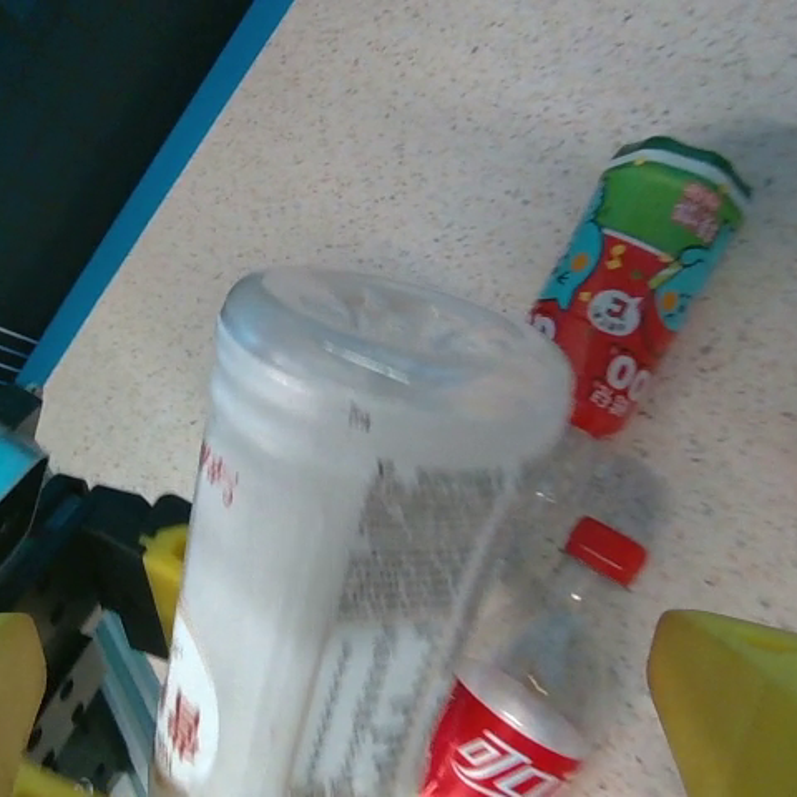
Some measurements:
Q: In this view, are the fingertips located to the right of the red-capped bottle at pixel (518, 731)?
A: Nope
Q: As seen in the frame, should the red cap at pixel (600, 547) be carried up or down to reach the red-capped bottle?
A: Down
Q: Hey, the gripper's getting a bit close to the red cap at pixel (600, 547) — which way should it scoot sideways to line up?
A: Right
